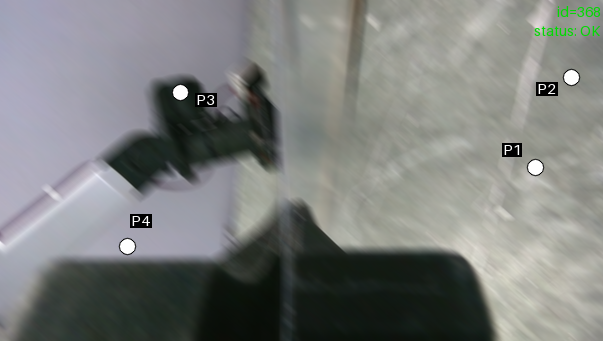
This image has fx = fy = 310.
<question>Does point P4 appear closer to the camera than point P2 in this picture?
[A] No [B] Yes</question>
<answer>[A]</answer>
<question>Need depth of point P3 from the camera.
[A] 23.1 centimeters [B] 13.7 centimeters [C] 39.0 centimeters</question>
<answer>[C]</answer>
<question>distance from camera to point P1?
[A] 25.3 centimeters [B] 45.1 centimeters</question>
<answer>[A]</answer>
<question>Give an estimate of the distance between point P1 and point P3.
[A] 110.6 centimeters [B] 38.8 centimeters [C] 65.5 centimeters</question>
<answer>[B]</answer>
